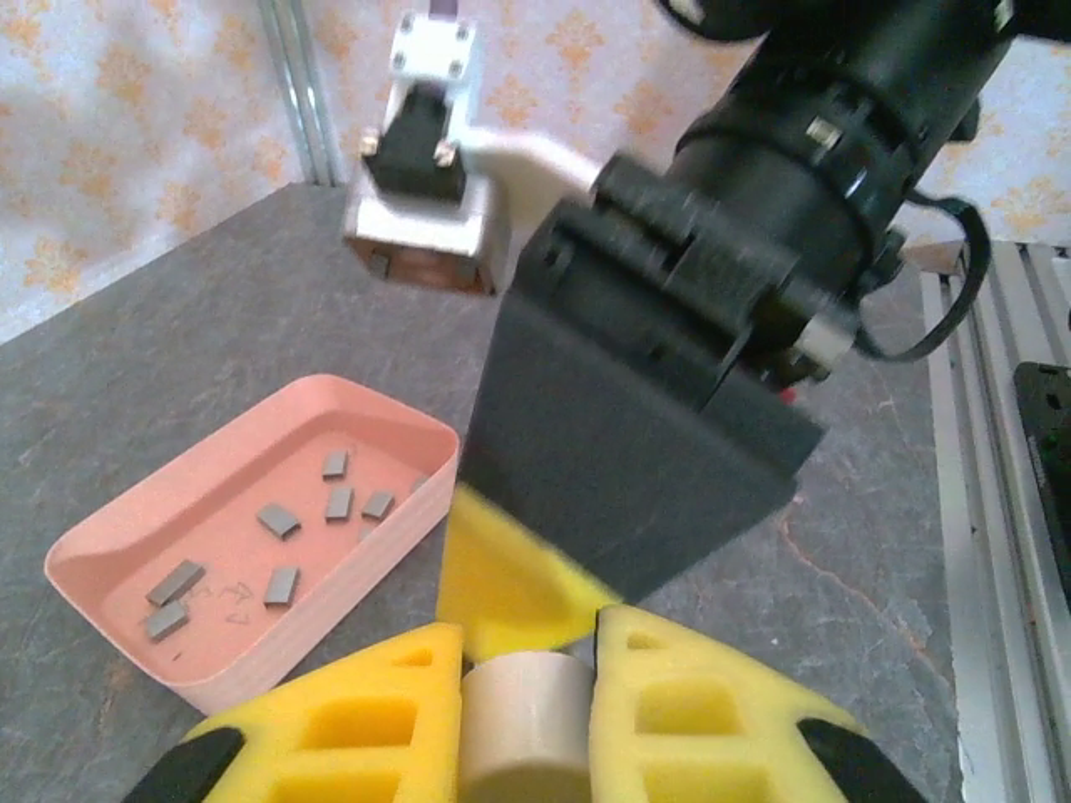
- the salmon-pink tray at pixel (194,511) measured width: 18.3 centimeters
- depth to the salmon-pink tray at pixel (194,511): 37.2 centimeters
